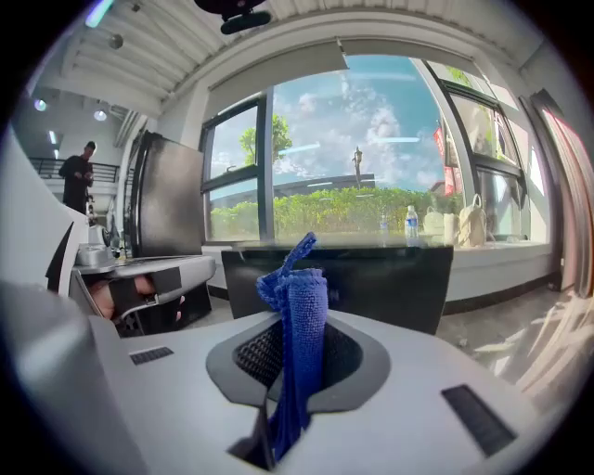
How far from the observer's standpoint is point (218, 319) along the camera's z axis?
2.406ft

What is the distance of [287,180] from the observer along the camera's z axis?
3.631 feet

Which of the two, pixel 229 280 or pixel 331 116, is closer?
pixel 229 280

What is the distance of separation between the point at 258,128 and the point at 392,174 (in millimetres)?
1210

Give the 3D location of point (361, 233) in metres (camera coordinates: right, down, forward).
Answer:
(0.444, -0.035, 0.972)

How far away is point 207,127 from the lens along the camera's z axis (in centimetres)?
128.7

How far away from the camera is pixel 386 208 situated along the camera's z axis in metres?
0.93

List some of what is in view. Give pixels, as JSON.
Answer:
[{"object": "water bottle", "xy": [410, 224]}]

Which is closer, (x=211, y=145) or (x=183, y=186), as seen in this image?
(x=183, y=186)

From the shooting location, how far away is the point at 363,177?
0.95 metres

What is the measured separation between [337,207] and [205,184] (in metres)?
1.46

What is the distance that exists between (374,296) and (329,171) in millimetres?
1035

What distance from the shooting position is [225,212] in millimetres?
1342

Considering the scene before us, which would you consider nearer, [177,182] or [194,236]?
[177,182]

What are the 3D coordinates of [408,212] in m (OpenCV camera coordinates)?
(0.579, -0.135, 0.635)

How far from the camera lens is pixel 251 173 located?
115.0cm

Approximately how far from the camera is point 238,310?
0.26m

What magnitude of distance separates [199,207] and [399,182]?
1411mm
